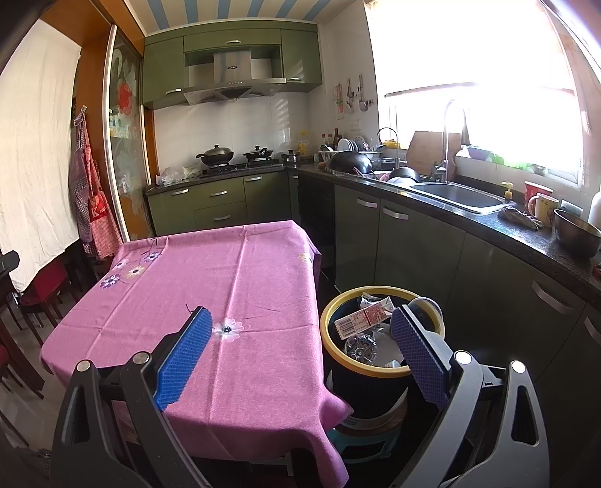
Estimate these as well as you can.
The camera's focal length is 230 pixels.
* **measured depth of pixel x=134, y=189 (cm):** 144.7
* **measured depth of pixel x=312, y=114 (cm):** 221.5
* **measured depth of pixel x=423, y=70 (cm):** 97.3
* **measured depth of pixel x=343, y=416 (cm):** 27.1
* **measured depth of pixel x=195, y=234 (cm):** 67.0
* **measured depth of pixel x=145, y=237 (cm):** 158.6
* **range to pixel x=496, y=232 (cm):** 40.0
